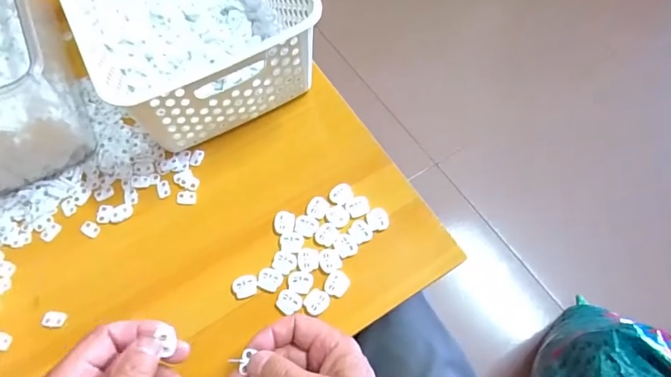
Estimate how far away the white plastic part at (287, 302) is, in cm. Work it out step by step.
Opposite edges: (275, 302), (302, 302)
Actual size ≈ 2.4 cm
Apparent size = 302 − 275 = 27 px
Focal length ≈ 430 px
Depth = focal length × actual size / apparent size = 430 × 2.4 / 27 = 38.2 cm
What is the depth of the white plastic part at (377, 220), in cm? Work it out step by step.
Opposite edges: (365, 219), (389, 219)
Actual size ≈ 2.3 cm
Apparent size = 389 − 365 = 24 px
Depth = focal length × actual size / apparent size = 430 × 2.3 / 24 = 41.2 cm
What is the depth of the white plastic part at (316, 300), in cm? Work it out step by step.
Opposite edges: (326, 292), (306, 312)
Actual size ≈ 2.5 cm
Apparent size = √((326 − 306)² + (312 − 292)²) = 28 px
Depth = focal length × actual size / apparent size = 430 × 2.5 / 28 = 38.4 cm
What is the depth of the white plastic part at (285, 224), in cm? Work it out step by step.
Opposite edges: (281, 211), (281, 234)
Actual size ≈ 2.3 cm
Apparent size = 234 − 211 = 23 px
Depth = focal length × actual size / apparent size = 430 × 2.3 / 23 = 43.0 cm
